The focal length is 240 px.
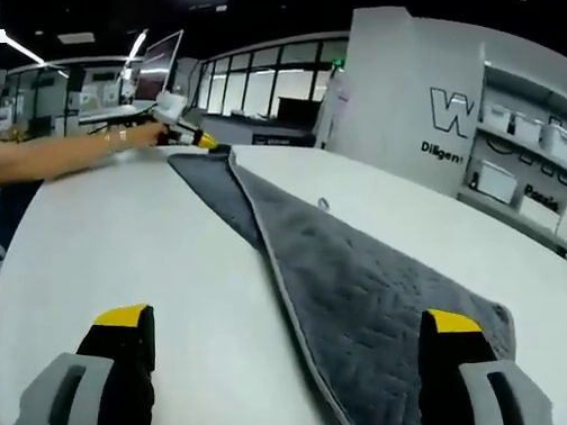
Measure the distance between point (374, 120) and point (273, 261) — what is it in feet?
8.914

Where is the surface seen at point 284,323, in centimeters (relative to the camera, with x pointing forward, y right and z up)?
(18.2, 0.1, -9.2)

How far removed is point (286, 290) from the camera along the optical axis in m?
0.203

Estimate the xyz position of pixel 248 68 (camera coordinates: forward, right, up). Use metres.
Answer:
(4.664, -0.805, 3.286)

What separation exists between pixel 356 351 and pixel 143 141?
1.917 feet

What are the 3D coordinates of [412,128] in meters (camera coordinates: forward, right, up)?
(2.233, 1.424, 0.910)

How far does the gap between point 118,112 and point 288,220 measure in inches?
23.18

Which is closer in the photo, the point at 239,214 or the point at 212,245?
the point at 212,245

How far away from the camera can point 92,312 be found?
134 millimetres

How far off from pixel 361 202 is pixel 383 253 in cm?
23.1

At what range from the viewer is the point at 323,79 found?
11.392ft

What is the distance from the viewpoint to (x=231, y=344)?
152 millimetres

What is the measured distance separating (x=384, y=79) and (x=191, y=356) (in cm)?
294.8

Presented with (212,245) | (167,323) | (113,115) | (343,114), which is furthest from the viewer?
(343,114)

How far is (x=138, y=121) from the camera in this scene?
1.731ft

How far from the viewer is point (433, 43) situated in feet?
5.732

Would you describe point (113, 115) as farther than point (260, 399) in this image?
Yes

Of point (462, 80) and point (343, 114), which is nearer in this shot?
point (462, 80)

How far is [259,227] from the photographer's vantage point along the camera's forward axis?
11.52 inches

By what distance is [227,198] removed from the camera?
1.264 feet

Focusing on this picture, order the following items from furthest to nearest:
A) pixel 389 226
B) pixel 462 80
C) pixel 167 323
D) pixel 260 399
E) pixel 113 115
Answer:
pixel 462 80 → pixel 113 115 → pixel 389 226 → pixel 167 323 → pixel 260 399

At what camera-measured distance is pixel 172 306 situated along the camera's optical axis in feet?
0.561

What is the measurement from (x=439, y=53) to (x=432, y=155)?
1.208 m
